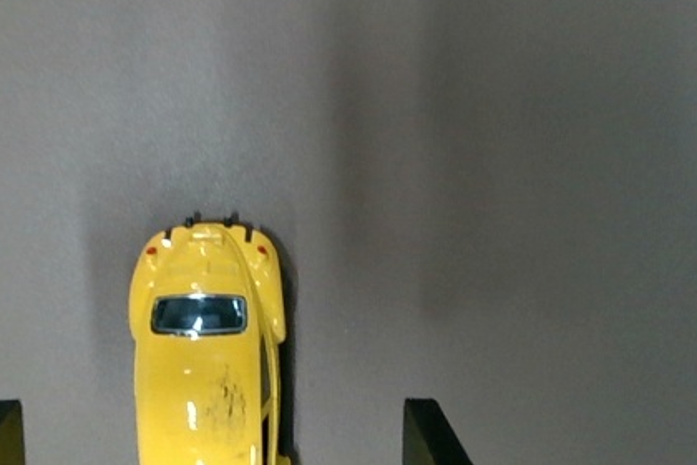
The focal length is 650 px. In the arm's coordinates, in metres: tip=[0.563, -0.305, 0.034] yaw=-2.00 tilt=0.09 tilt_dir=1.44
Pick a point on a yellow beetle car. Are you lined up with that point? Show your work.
Yellow beetle car: at (208, 327)
Going straight down, the gripper lands at: (219, 398)
Error right in the picture ≈ -0.003 m
Error up in the picture ≈ 0.018 m
Picture right, in the arm's axes = (cos(yaw), sin(yaw)) = (cos(-2.00), sin(-2.00)) = (-0.416, -0.909)
Picture up, in the arm's axes = (-sin(yaw), cos(yaw)) = (0.909, -0.416)
Move = error right × picture right + error up × picture up = -0.003 × (-0.416, -0.909) + 0.018 × (0.909, -0.416) = (0.018, -0.005) m
Goal = tip + move = (0.563, -0.305) + (0.018, -0.005) = (0.581, -0.310) m
Distance to move = √(0.018² + (-0.005)²) = 0.019 m
Lined up (within 0.02 m)? 0.019 < 0.02, so yes
